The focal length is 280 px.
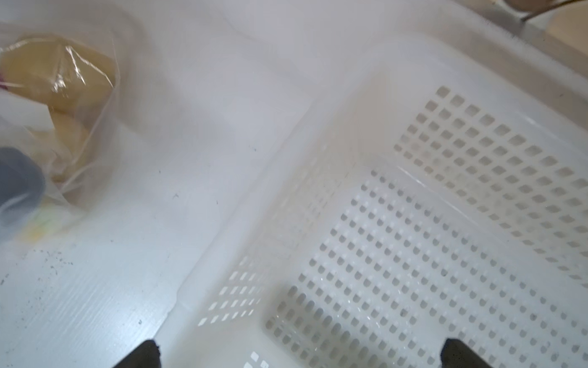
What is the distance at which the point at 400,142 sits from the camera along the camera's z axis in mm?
241

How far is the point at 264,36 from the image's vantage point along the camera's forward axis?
0.301 metres

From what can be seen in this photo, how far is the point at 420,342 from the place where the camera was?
0.763ft

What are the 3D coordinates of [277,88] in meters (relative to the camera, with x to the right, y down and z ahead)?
(-0.016, -0.089, 0.289)

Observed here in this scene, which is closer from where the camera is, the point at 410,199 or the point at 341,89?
the point at 341,89

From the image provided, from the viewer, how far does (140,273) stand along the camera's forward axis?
0.878ft

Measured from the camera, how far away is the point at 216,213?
0.890ft

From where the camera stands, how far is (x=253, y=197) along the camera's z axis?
0.165 metres

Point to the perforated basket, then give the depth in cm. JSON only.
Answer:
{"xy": [498, 212], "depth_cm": 22.7}

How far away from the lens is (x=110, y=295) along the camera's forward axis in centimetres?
26.6

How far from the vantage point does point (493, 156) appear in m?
0.196

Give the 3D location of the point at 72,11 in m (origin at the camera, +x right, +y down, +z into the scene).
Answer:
(-0.243, -0.177, 0.326)

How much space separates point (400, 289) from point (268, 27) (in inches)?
10.74

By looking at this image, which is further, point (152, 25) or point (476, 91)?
point (152, 25)

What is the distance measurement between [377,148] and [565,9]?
0.709 ft

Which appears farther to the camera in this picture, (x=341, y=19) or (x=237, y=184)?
(x=341, y=19)

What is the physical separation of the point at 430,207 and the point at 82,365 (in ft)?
1.127

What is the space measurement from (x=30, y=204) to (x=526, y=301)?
0.372 metres
